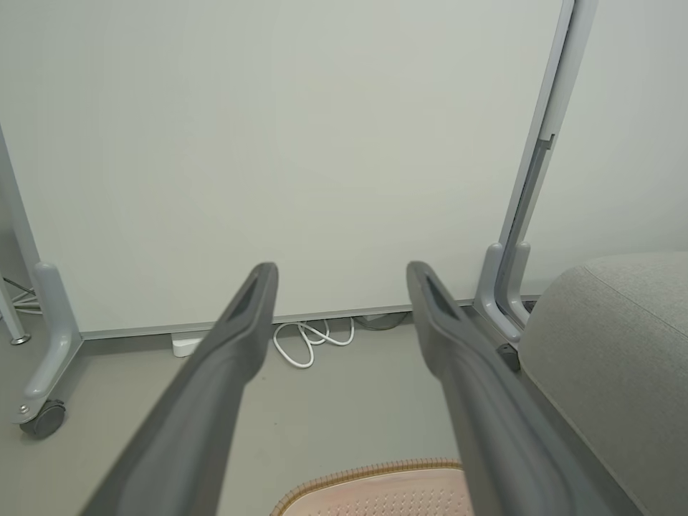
* **estimated 3D distance, the spot at (375, 112) to the spot at (380, 447):** 60.5cm
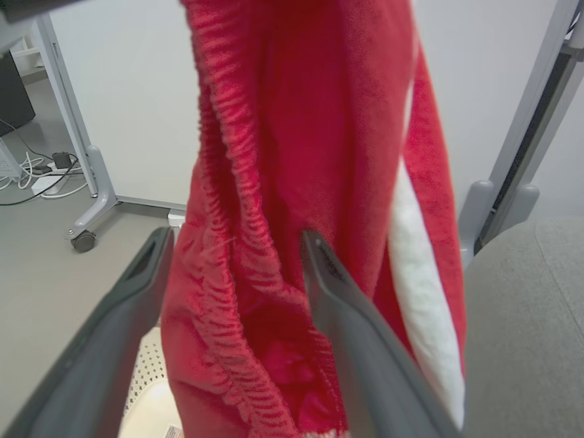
* **estimated 3D distance, the spot at (183, 95) to the spot at (43, 131):** 140.6cm
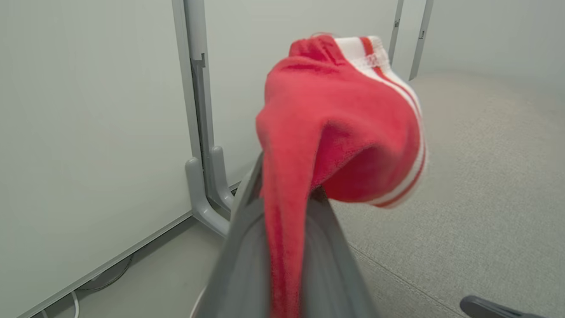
* **estimated 3D distance, the spot at (157, 233) to the spot at (414, 288):** 65.3cm
